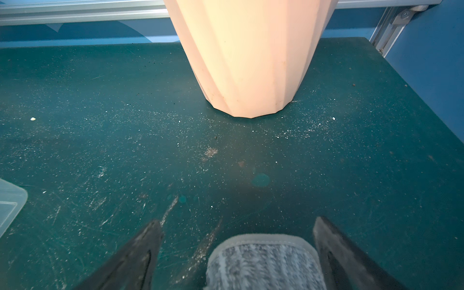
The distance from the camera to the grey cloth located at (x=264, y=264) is 4 inches.
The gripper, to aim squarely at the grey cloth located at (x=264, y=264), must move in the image down.
